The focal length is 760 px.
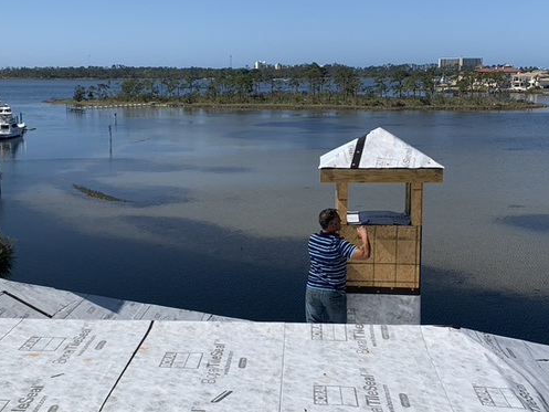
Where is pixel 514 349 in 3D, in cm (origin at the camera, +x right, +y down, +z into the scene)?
(178, 107, 573)

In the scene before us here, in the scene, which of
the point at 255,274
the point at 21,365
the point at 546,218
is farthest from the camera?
the point at 546,218

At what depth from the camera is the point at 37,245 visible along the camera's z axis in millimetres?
27627

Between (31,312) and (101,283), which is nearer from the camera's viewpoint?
(31,312)

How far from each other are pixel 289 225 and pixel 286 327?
24.0 meters

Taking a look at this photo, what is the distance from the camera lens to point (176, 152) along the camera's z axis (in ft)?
198

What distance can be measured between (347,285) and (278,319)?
11.8 metres

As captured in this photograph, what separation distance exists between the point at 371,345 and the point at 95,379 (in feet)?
6.16

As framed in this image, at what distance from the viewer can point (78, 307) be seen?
788cm

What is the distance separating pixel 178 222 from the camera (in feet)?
103

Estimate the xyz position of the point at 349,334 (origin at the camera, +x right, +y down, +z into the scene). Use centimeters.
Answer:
(53, 92, 546)

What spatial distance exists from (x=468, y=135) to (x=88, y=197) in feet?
148

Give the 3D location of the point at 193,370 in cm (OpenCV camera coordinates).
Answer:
(-51, 104, 479)

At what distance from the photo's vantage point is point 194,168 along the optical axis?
164ft

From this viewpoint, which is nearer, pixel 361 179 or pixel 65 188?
pixel 361 179

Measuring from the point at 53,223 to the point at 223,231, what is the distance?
314 inches

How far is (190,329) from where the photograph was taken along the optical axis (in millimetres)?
5501

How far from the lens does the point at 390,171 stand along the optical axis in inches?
285

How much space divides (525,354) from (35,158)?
57097 mm

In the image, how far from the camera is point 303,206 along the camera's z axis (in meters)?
34.4

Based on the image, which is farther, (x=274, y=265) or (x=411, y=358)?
(x=274, y=265)

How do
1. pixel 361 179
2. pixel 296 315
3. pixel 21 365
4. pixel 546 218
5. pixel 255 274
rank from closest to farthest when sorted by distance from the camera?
pixel 21 365, pixel 361 179, pixel 296 315, pixel 255 274, pixel 546 218

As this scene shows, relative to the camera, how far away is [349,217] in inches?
296
